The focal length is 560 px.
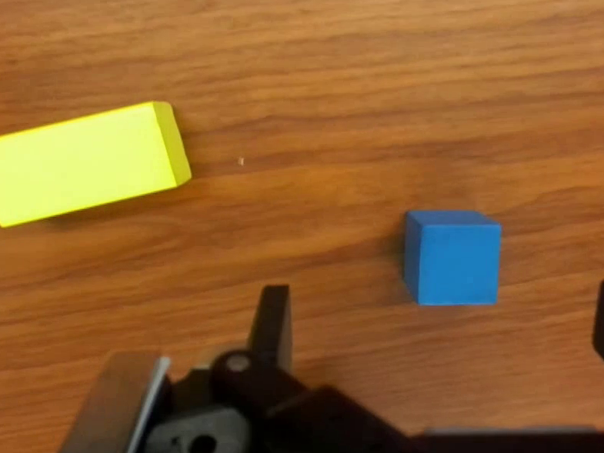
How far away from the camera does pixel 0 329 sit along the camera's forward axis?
233 mm

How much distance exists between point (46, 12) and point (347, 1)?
0.105m

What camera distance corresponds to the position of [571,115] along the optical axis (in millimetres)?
210

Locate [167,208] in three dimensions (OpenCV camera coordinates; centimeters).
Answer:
(-5.1, -0.7, 22.2)

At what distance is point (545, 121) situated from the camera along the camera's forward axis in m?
0.211

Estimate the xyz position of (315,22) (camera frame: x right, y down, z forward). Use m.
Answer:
(0.005, -0.073, 0.205)

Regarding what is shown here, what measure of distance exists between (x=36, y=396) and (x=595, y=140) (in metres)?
0.247

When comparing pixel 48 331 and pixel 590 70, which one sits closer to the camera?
pixel 590 70

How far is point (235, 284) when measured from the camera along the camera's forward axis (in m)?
0.227

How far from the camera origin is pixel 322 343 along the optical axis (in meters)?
0.232

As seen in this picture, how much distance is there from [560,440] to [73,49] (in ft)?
0.649

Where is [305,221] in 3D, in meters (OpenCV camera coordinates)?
(0.002, -0.002, 0.221)

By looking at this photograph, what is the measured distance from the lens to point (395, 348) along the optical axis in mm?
232

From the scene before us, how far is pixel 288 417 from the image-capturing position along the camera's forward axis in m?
0.091

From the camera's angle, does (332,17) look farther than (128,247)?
No

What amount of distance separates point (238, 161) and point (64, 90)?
6.6cm

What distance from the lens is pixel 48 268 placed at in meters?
0.228

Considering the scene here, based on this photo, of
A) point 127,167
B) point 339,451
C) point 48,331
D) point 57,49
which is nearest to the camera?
point 339,451

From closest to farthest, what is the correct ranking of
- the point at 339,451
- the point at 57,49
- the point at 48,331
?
1. the point at 339,451
2. the point at 57,49
3. the point at 48,331

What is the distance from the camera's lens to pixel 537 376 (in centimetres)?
23.4

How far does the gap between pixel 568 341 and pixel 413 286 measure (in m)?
0.084

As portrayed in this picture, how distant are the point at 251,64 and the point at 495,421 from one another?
0.179 meters

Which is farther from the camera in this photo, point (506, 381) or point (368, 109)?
point (506, 381)
